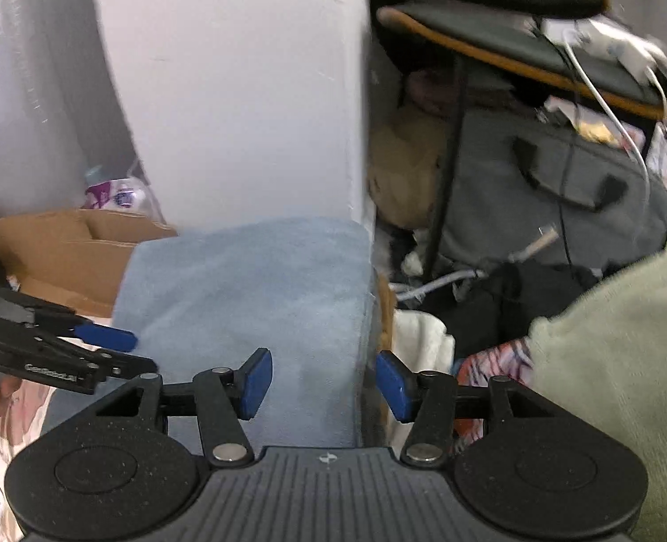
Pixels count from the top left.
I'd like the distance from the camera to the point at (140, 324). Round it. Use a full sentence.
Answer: The depth at the point at (140, 324) is 23 cm.
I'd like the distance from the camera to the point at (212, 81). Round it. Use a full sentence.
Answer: The depth at the point at (212, 81) is 24 cm.
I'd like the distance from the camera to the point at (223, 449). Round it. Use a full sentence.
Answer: The depth at the point at (223, 449) is 6 cm.
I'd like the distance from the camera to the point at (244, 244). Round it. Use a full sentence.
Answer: The depth at the point at (244, 244) is 27 cm.
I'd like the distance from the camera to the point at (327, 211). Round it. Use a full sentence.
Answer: The depth at the point at (327, 211) is 33 cm.
